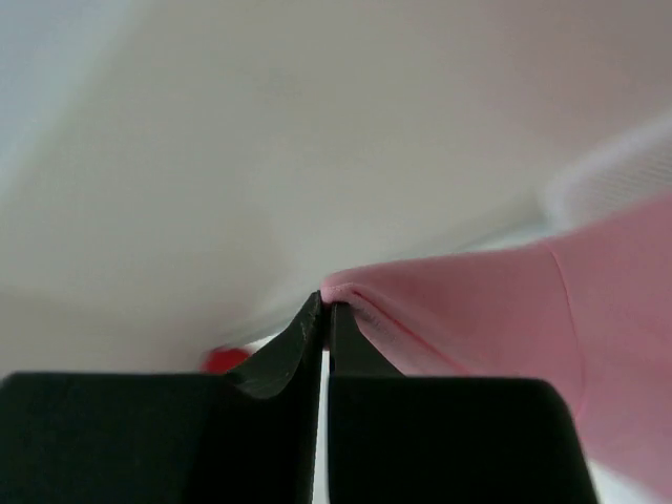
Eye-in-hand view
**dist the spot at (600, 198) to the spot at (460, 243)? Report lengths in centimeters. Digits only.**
21.3

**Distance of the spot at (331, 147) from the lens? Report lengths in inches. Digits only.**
18.6

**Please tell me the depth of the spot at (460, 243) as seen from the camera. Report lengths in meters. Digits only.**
0.664

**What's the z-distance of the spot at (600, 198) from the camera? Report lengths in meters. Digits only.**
0.501

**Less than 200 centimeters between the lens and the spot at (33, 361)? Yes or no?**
Yes.

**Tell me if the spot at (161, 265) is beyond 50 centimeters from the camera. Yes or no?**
Yes.

